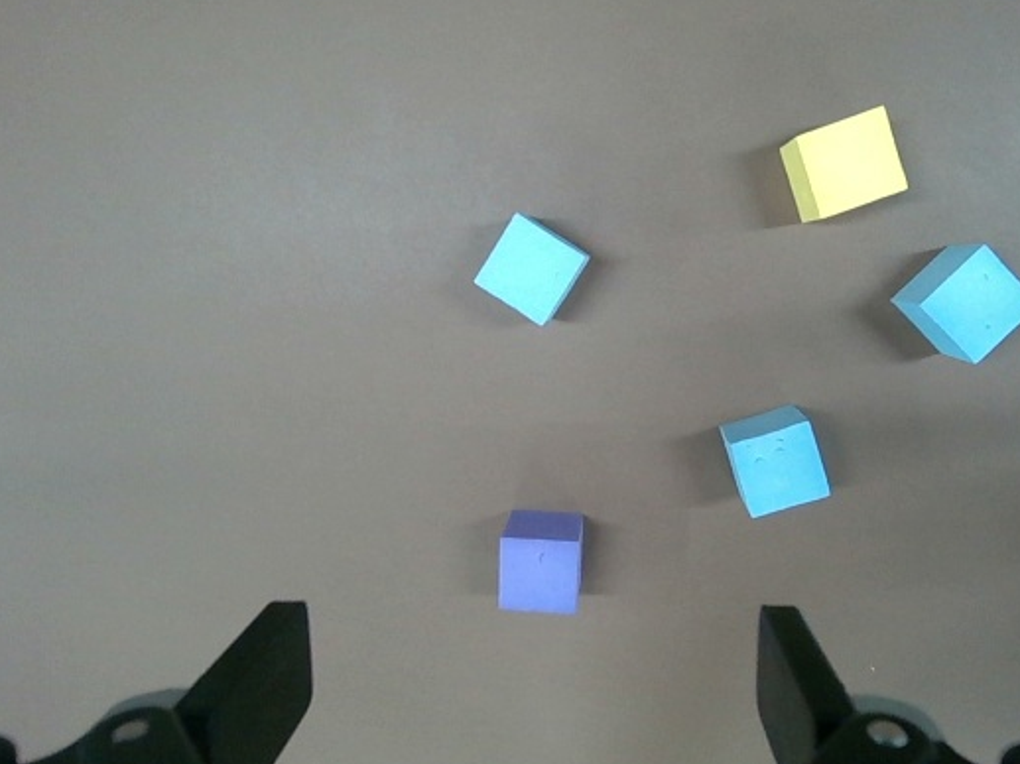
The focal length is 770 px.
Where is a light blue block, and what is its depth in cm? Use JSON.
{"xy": [774, 451], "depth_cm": 55.7}
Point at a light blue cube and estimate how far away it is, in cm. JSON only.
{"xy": [965, 302], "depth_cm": 53.3}
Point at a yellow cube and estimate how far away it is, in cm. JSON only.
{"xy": [843, 166], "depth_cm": 52.4}
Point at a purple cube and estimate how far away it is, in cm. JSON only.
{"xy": [542, 540], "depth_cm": 58.0}
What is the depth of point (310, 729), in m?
0.68
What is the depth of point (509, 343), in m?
0.62
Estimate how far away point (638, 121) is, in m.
0.59
